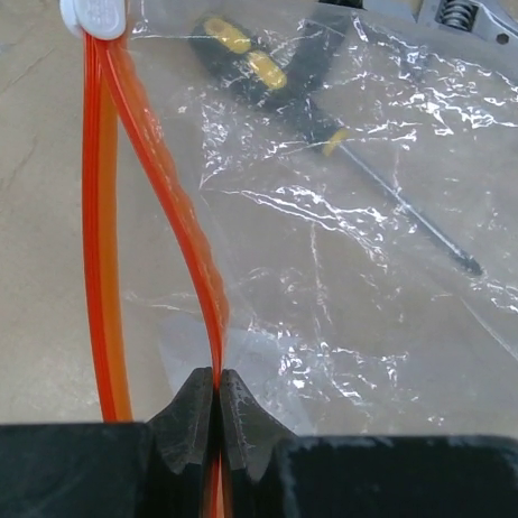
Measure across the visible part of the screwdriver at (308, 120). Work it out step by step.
Actual span ~ 21.1 cm
Edges: (196, 23), (481, 268)
Span in the image = sqrt((481 - 196)**2 + (268 - 23)**2) = 376 px
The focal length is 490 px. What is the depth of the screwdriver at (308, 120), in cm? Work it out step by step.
Distance = focal length * actual span / span in the image = 490 * 21.1 / 376 = 27.5 cm
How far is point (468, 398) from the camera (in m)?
0.248
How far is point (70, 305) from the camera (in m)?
0.276
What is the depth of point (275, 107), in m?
0.280
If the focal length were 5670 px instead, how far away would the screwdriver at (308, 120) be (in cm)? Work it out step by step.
Distance = focal length * actual span / span in the image = 5670 * 21.1 / 376 = 318.2 cm
